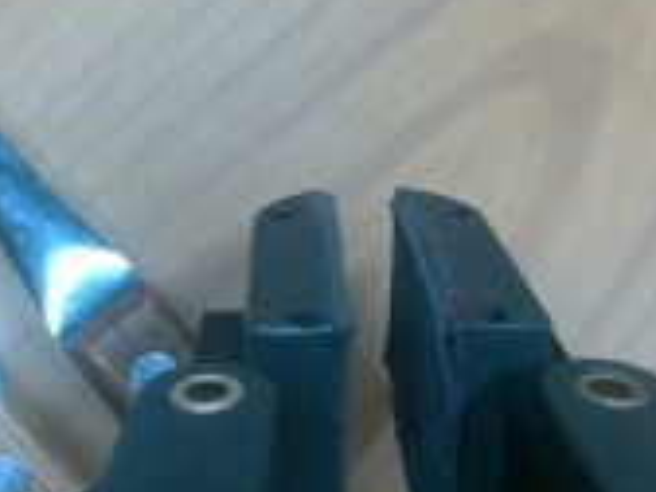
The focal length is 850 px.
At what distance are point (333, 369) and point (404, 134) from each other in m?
0.058

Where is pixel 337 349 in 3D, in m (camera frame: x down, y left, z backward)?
(0.010, -0.001, -0.082)

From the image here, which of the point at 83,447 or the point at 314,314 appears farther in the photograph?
the point at 83,447

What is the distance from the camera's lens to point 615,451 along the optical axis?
70 millimetres

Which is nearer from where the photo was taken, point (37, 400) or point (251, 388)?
point (251, 388)

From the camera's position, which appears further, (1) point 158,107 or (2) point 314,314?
(1) point 158,107

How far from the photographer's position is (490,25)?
5.33 inches

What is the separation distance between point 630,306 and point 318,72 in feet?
0.198

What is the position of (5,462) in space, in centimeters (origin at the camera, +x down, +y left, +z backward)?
(2.9, 4.3, -11.0)

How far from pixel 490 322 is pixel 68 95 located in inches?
2.89

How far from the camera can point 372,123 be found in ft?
0.431

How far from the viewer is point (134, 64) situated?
12.6cm

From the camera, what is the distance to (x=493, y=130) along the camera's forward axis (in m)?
0.133

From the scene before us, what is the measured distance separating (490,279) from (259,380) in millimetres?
28

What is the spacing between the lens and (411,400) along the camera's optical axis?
0.097 meters

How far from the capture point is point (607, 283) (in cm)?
13.2

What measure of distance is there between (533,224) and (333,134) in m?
0.034

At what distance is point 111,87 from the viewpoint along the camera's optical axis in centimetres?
12.5

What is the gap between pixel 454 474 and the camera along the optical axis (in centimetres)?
8.7

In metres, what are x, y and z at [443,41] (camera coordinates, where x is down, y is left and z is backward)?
(-0.031, -0.018, -0.134)

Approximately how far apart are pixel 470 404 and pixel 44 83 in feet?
0.258
